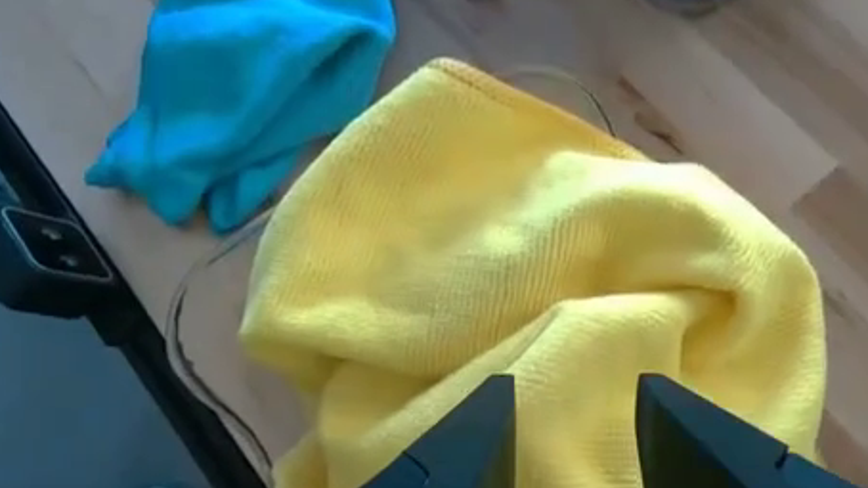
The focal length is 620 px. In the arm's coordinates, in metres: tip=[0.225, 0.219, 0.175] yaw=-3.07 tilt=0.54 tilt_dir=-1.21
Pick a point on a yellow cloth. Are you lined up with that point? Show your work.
Yellow cloth: at (486, 245)
Where the gripper would land: (597, 398)
Offset right in the picture ≈ -0.033 m
Offset up in the picture ≈ 0.044 m
Picture right, in the arm's axes = (cos(yaw), sin(yaw)) = (cos(-3.07), sin(-3.07)) = (-0.997, -0.072)
Picture up, in the arm's axes = (-sin(yaw), cos(yaw)) = (0.072, -0.997)
Move = offset right × picture right + offset up × picture up = -0.033 × (-0.997, -0.072) + 0.044 × (0.072, -0.997) = (0.036, -0.041) m
Goal = tip + move = (0.225, 0.219) + (0.036, -0.041) = (0.261, 0.178) m
Length of the move = √(0.036² + (-0.041)²) = 0.055 m
Lined up (within 0.02 m)? 0.055 ≥ 0.02, so no
